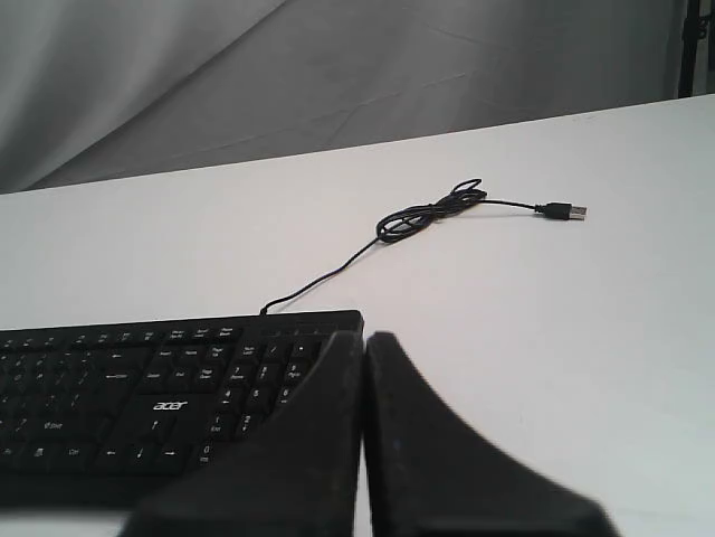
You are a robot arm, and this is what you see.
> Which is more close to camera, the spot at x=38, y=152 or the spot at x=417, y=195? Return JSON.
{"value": "spot at x=417, y=195"}
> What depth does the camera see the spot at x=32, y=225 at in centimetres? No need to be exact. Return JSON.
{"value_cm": 67}
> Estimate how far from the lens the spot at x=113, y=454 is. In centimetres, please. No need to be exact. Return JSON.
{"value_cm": 32}
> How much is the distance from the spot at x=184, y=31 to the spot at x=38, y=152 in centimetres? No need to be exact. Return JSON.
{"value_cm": 44}
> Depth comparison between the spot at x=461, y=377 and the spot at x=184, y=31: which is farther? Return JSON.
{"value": "spot at x=184, y=31"}
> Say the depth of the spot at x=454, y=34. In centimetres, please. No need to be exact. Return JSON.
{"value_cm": 104}
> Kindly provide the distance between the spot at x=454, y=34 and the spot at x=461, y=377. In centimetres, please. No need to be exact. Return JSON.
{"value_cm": 85}
